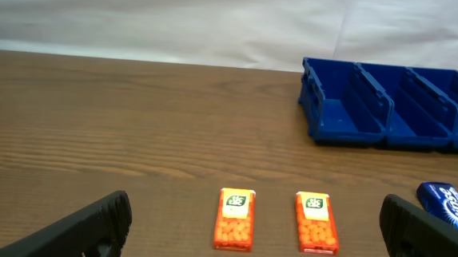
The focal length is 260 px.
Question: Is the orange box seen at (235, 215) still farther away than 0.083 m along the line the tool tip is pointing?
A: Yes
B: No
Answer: A

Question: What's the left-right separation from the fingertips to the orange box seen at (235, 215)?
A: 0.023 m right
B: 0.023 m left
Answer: B

